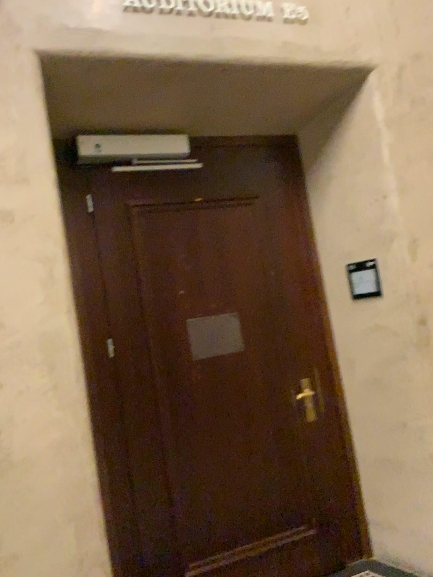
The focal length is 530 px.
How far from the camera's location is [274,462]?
9.71ft

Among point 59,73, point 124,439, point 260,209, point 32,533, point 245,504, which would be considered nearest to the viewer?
point 32,533

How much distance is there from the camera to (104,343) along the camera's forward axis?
2.69m

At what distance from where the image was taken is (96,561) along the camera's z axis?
2005mm

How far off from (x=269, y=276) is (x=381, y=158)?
0.87 meters

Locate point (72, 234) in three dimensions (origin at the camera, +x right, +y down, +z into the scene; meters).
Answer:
(-0.73, -0.27, 2.68)

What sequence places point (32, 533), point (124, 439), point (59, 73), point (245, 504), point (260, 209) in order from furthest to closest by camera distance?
point (260, 209) > point (245, 504) > point (124, 439) > point (59, 73) > point (32, 533)

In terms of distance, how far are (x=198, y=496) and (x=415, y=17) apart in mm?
2834

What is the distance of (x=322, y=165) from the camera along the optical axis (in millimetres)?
3103

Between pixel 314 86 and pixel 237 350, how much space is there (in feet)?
4.82

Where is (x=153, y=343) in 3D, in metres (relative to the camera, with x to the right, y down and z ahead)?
(-0.33, 0.29, 2.76)

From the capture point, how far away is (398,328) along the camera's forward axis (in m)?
2.81

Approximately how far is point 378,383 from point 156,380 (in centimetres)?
122

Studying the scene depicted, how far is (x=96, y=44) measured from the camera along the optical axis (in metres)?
2.19

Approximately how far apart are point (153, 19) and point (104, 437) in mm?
1968

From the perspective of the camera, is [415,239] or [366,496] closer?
[415,239]

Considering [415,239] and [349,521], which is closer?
[415,239]

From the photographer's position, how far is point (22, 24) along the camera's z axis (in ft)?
6.83

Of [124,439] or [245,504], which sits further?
[245,504]

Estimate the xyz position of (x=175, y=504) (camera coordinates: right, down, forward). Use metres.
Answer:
(-0.21, 1.10, 2.73)

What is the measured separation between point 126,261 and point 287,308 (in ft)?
3.18

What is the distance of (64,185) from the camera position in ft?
8.88

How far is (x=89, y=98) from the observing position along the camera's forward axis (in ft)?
7.97
